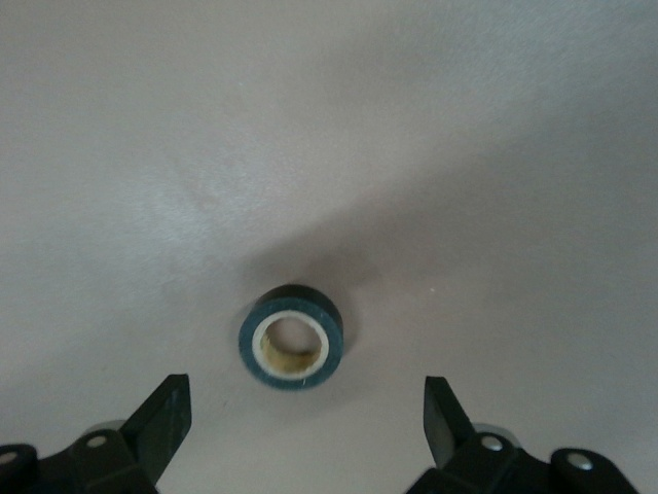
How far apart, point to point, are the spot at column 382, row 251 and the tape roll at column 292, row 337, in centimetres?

About 6.6 cm

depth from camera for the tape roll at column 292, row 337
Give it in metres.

About 0.212 m

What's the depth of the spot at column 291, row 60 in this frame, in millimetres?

About 176 mm

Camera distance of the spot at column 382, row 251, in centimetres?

About 19.9 cm

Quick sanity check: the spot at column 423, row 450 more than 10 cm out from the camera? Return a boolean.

True

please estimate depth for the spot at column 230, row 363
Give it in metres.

About 0.219 m

